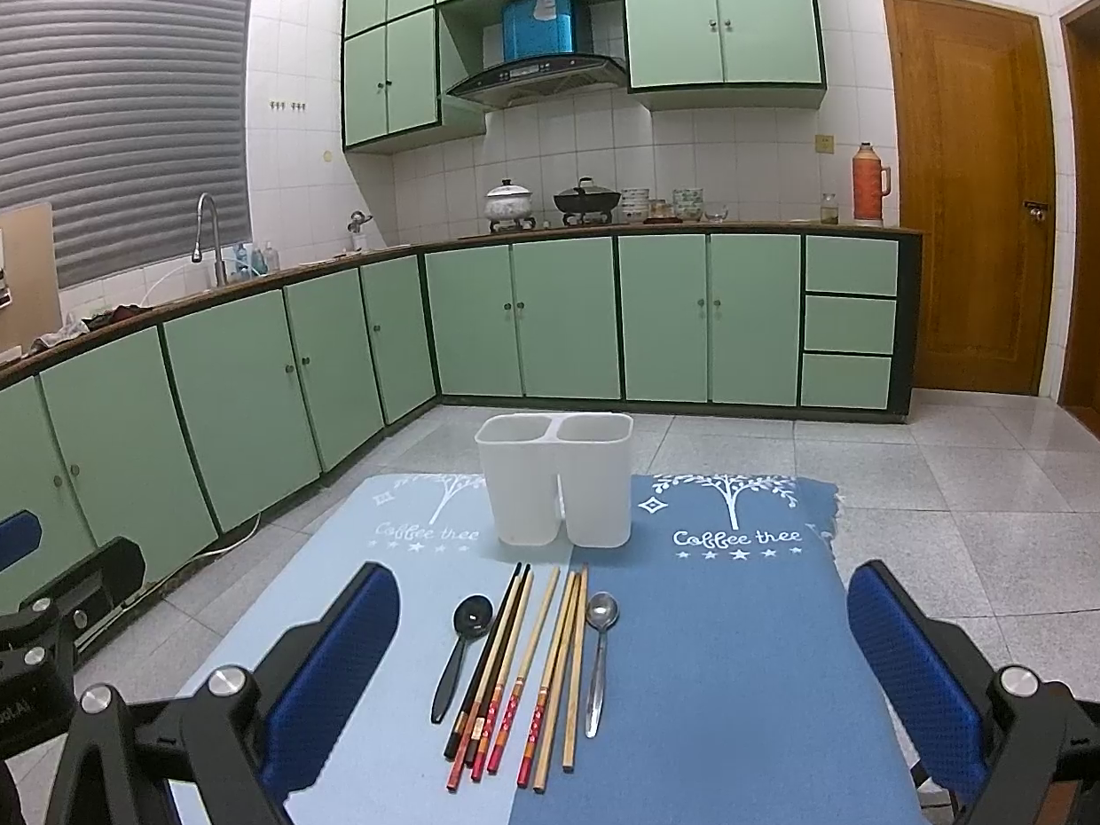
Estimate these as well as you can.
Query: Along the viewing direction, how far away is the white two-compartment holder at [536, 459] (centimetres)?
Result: About 51.3 centimetres.
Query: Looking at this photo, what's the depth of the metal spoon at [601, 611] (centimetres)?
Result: About 44.3 centimetres from the camera.
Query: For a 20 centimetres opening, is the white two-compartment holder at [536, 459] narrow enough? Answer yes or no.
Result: yes
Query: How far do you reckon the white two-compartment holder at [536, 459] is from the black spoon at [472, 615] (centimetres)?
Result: Around 16.0 centimetres.
